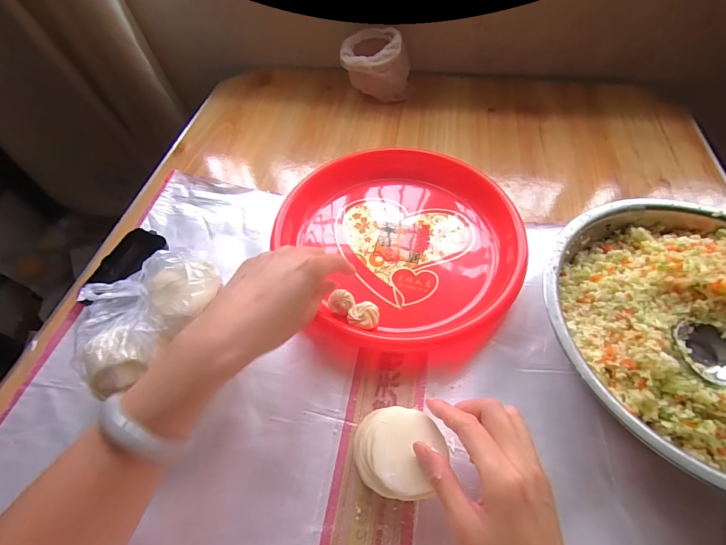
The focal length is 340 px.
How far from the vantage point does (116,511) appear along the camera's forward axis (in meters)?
0.222

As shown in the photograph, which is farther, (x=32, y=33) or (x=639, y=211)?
(x=32, y=33)

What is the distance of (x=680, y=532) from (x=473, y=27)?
2.458ft

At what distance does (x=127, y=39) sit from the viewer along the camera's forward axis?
1.989 feet

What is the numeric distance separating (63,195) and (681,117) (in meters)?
1.347

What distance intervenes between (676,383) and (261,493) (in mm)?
349

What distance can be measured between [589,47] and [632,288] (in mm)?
526

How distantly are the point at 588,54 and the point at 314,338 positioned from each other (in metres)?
0.691

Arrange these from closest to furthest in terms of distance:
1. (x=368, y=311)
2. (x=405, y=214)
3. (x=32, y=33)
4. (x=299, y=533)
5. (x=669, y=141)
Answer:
(x=299, y=533)
(x=368, y=311)
(x=405, y=214)
(x=669, y=141)
(x=32, y=33)

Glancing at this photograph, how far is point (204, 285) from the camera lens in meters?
0.289

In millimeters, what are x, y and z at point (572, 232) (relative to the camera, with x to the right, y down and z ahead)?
(214, -41, 350)

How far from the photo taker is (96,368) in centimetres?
27.6

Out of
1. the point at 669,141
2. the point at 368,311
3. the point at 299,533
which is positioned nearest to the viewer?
the point at 299,533

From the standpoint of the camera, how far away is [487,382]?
34.1 cm

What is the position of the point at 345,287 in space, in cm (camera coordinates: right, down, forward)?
(-2.1, 1.7, 39.7)

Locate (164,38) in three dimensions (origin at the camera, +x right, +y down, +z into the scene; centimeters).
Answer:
(-41.1, -48.5, 70.8)

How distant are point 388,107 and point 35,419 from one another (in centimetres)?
64.1

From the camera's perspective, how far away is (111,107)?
72.6 cm

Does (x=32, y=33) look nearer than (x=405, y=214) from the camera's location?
No

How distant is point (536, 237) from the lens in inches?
17.23

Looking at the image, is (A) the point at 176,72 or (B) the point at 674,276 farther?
(A) the point at 176,72

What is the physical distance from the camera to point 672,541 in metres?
0.271

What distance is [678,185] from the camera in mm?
486
